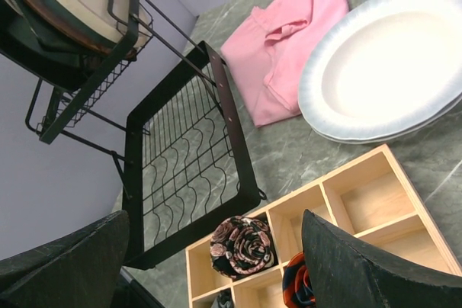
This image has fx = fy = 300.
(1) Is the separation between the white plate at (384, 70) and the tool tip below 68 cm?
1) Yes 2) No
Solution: 1
